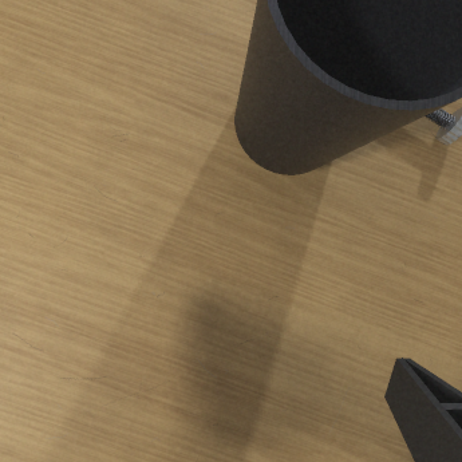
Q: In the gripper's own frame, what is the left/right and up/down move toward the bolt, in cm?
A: Right by 14.5 cm, up by 3.0 cm.
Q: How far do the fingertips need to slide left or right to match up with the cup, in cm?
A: Right by 8.5 cm.
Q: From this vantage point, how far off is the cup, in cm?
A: 19.7 cm.
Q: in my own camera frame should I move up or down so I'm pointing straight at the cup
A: Up.
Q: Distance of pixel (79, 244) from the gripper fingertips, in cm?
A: 12.5 cm.
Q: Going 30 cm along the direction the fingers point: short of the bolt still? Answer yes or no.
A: No.
